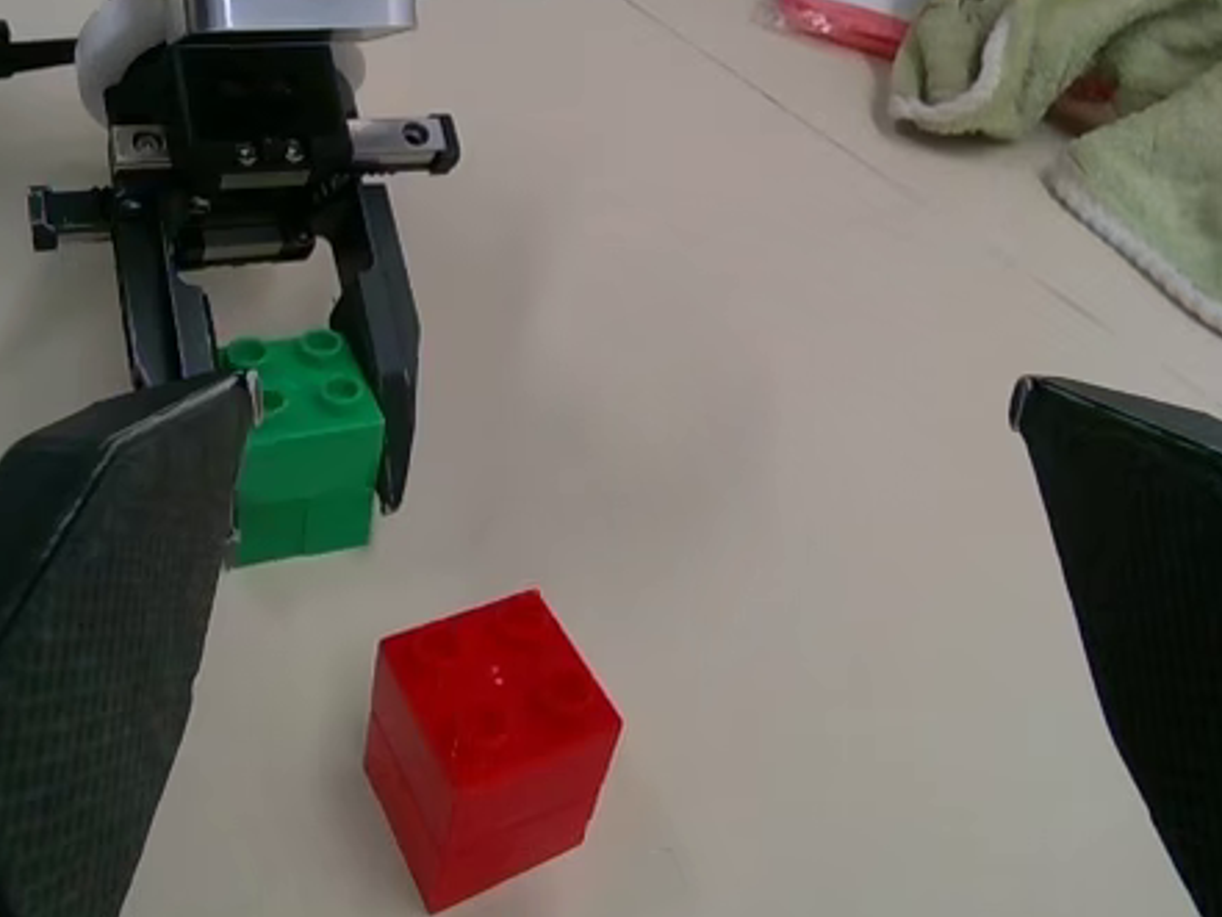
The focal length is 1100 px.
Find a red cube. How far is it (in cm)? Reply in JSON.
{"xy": [491, 743], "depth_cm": 16.8}
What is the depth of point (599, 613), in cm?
24.3
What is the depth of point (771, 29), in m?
0.597
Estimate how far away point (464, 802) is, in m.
0.166
